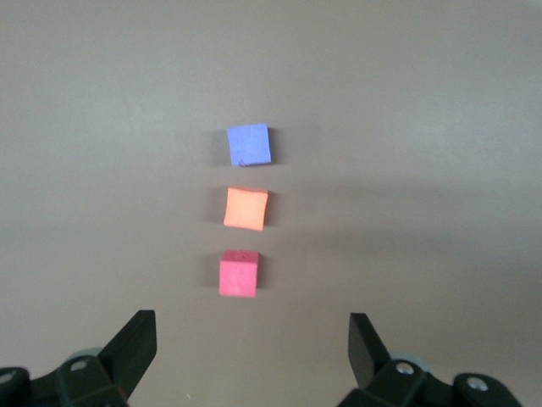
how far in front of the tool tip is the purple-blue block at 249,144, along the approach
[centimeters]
Approx. 35.5 centimeters

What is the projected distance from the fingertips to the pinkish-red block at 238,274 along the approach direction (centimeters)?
Approx. 37.1 centimeters

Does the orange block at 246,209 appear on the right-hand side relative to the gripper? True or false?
False

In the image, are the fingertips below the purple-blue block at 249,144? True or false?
True

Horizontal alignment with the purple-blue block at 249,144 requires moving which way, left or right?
Left

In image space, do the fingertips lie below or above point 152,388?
Above

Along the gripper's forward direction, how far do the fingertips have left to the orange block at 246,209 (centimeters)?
Approx. 37.9 centimeters

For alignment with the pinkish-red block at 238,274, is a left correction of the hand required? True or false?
True

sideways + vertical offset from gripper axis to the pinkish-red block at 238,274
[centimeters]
Left: 4.8 centimeters, down: 8.1 centimeters

